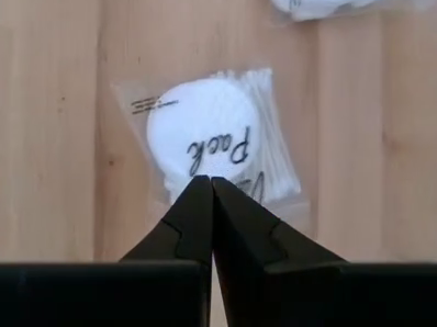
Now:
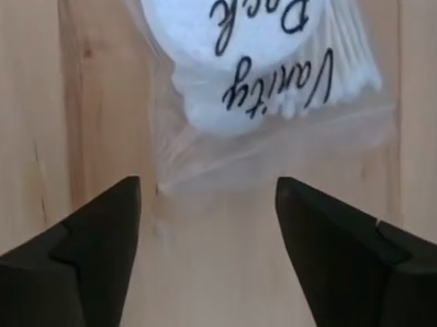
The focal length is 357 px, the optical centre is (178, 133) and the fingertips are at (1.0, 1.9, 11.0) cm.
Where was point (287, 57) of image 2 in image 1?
[234, 177]
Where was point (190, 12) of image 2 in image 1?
[175, 149]
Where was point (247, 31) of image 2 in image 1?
[210, 161]
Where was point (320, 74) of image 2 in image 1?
[255, 186]
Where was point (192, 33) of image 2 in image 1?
[176, 162]
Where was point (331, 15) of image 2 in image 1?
[263, 152]
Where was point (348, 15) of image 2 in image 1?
[276, 149]
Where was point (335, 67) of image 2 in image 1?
[266, 182]
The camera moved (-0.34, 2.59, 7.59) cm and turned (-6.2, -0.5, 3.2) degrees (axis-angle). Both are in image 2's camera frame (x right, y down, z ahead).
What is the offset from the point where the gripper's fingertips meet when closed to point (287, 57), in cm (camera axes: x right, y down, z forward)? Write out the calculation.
Same point in image 1: (234, 177)
Lens distortion: small
With the camera's turn undone = (234, 177) rotated by (6.2, 0.5, -3.2) degrees = (238, 135)
Shift in y = 135 - 57 = 78 px
Pixels from centre = 135 - 133 = 2 px
Depth = (focal length · move down - pixels from centre · move ahead) / shift = (357 · 2.59 - 2 · 7.59) / 78 = (924.63 - 15.18) / 78 = 909.45 / 78 = 11.7 cm
Right of the camera = (x - centre x) · depth / focal length = (287 - 178) · 11.7 / 357 = 3.6 cm
Down from the camera = (y - centre y) · depth / focal length = (57 - 133) · 11.7 / 357 = -2.5 cm
From the fingertips = (right, down, depth) - fingertips = (3.6, -2.5, 11.7) - (1.0, 1.9, 11.0) = (2.6, -4.4, 0.7) cm
If I closed now, would that point be between the fingertips? no
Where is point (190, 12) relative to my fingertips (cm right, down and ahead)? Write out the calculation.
Same point in image 1: (175, 149)
Lens distortion: small
With the camera's turn undone = (175, 149) rotated by (6.2, 0.5, -3.2) degrees = (178, 110)
Shift in y = 110 - 12 = 98 px
Pixels from centre = 110 - 133 = -23 px
Depth = (focal length · move down - pixels from centre · move ahead) / shift = (357 · 2.59 - (-23) · 7.59) / 98 = (924.63 - (-174.57)) / 98 = 1099.2 / 98 = 11.2 cm
Right of the camera = (x - centre x) · depth / focal length = (190 - 178) · 11.2 / 357 = 0.4 cm
Down from the camera = (y - centre y) · depth / focal length = (12 - 133) · 11.2 / 357 = -3.8 cm
From the fingertips = (right, down, depth) - fingertips = (0.4, -3.8, 11.2) - (1.0, 1.9, 11.0) = (-0.6, -5.7, 0.2) cm
If I closed now, would that point be between the fingertips? no
